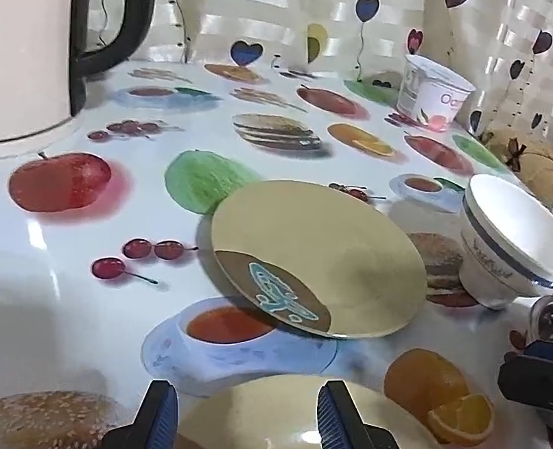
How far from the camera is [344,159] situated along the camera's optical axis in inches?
16.91

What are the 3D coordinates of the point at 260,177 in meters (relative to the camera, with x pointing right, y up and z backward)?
(-0.013, 0.040, -0.360)

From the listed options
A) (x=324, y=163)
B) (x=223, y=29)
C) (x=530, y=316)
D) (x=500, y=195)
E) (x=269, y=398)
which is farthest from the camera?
(x=223, y=29)

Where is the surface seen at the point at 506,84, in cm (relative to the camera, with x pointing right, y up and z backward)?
(47.1, 30.1, -74.1)

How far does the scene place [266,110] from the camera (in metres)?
0.485

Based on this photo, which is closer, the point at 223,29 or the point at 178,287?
the point at 178,287

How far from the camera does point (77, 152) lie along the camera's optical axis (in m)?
0.331

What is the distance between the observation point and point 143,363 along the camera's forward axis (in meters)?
0.198

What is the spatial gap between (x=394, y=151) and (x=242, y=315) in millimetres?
329

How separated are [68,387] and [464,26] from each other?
708 mm

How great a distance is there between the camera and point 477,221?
269mm

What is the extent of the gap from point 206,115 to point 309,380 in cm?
32.3

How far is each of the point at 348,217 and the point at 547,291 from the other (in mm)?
162

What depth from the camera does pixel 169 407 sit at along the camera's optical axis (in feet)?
0.336

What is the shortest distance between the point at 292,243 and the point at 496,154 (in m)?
0.710

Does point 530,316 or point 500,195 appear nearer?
point 530,316

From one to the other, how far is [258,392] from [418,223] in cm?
24.7

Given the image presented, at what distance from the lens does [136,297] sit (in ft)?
0.755

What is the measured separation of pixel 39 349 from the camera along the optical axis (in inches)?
7.31

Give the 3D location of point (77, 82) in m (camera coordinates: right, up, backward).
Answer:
(-0.174, 0.133, -0.334)

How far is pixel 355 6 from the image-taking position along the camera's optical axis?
0.585 meters

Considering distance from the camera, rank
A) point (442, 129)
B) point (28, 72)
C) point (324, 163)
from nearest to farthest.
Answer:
point (28, 72) < point (324, 163) < point (442, 129)

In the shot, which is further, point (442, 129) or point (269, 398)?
point (442, 129)
